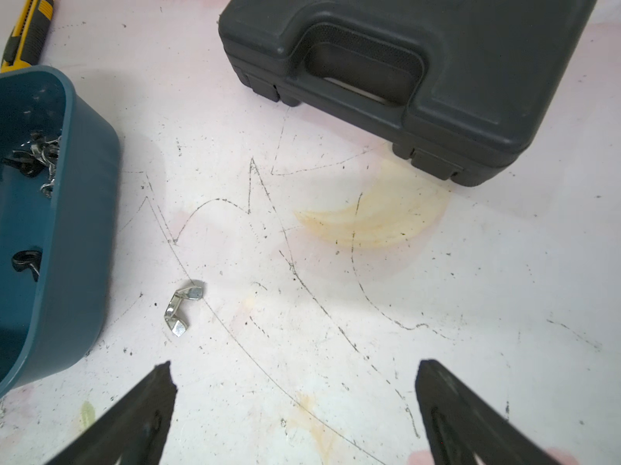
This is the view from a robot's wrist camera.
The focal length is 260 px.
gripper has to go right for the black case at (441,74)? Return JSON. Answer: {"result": true}
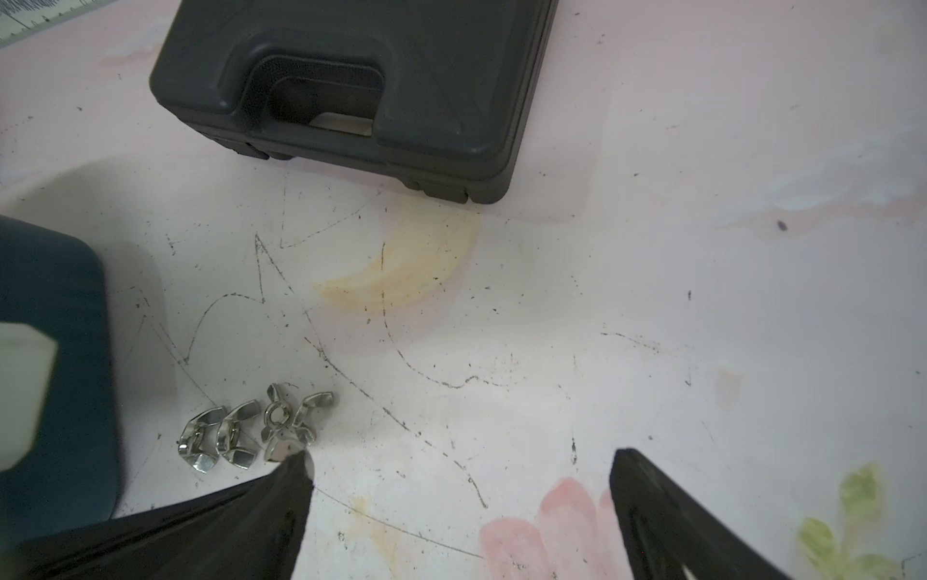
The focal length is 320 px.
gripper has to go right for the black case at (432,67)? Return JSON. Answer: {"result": false}
